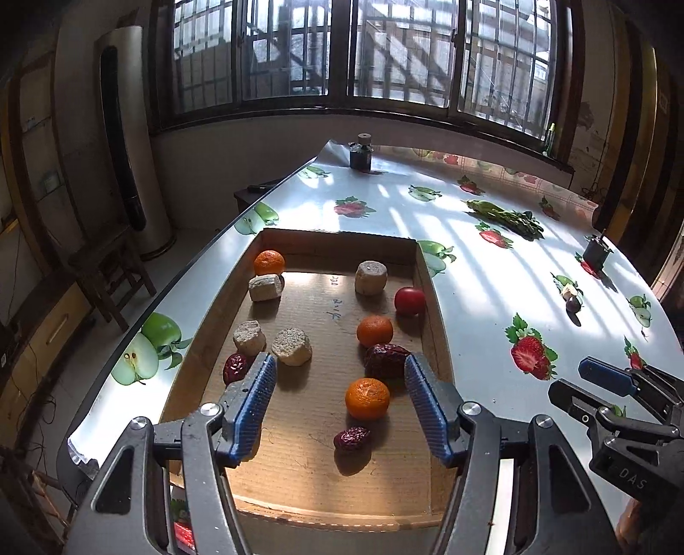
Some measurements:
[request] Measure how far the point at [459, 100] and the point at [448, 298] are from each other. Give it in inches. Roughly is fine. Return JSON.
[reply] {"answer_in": 51}
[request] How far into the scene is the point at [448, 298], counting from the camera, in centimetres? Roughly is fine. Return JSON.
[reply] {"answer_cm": 29}
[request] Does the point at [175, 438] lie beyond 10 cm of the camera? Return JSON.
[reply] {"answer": false}
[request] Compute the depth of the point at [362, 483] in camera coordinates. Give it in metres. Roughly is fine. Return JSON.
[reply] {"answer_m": 0.15}
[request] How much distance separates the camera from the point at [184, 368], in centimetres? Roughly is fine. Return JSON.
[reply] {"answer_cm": 17}
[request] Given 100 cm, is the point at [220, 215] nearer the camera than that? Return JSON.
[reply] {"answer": false}
